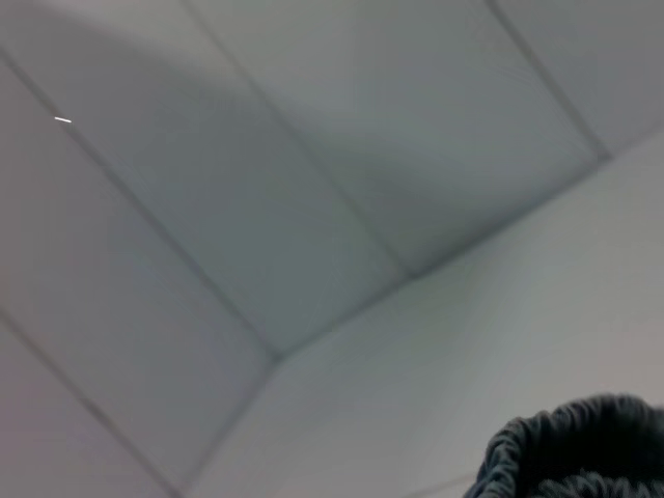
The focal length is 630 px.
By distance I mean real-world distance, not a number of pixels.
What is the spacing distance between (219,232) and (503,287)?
44.0 cm

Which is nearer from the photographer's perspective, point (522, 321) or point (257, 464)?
point (522, 321)

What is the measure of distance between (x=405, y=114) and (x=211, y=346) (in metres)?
0.46

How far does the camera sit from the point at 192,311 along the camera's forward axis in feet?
3.20

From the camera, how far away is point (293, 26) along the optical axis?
0.79 meters

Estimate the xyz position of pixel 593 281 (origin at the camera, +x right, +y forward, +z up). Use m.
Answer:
(0.241, 0.598, -0.030)

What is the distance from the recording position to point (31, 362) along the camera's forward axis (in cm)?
84.0

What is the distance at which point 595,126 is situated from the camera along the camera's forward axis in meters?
0.73

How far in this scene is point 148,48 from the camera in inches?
33.61

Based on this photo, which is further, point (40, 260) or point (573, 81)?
point (40, 260)

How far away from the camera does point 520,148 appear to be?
77.2cm

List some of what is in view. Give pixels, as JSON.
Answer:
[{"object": "ruffled waist", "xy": [582, 451]}]

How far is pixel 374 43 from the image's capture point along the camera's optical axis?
2.512 ft

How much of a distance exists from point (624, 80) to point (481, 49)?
6.28 inches

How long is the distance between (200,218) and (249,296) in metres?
0.14

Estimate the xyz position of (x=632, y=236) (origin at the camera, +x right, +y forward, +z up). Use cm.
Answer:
(28.7, 62.0, 1.4)

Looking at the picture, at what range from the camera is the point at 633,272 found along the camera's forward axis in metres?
0.56
